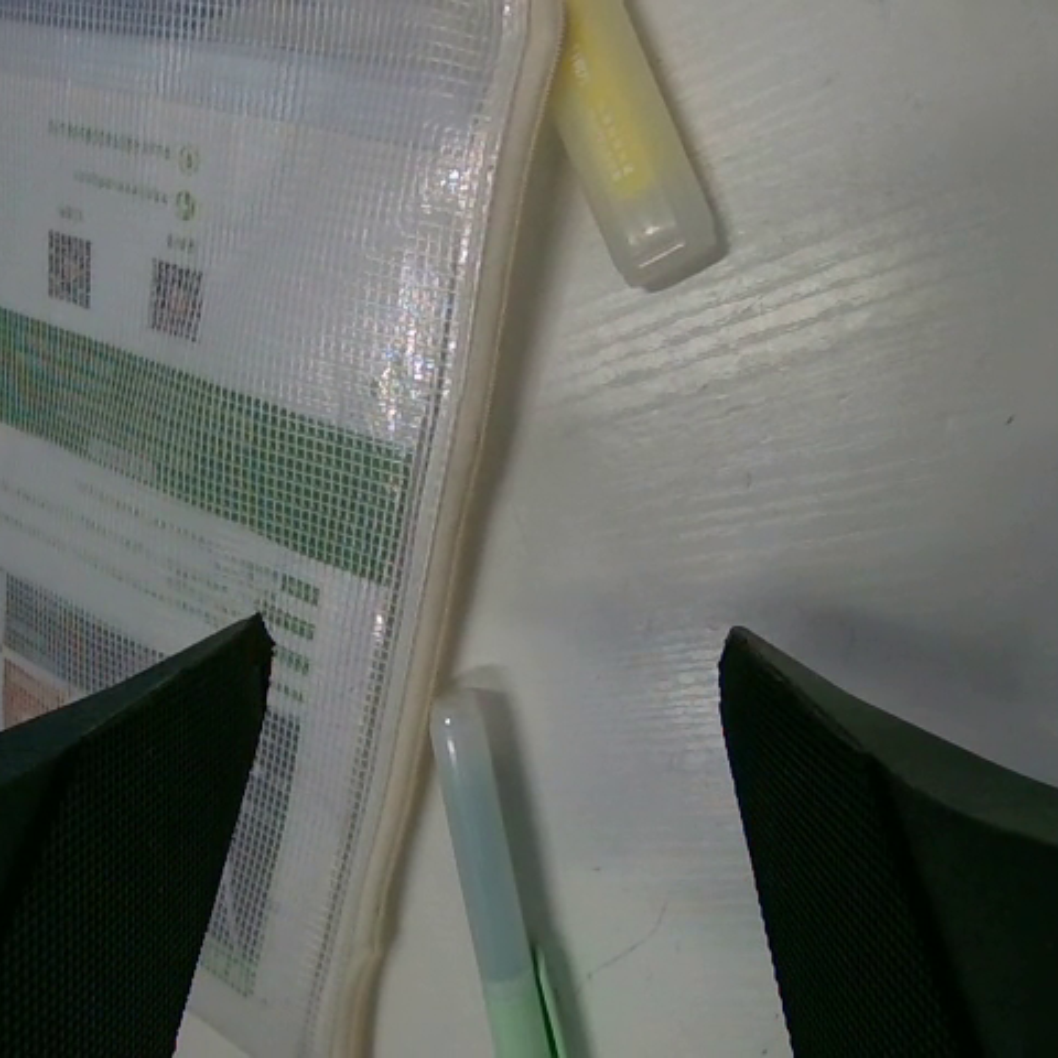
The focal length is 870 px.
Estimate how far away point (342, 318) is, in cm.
21.5
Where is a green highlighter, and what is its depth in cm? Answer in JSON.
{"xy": [519, 997], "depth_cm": 22.2}
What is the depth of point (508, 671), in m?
0.23
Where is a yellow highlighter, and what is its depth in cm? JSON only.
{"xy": [618, 131], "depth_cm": 18.4}
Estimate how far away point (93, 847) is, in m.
0.09
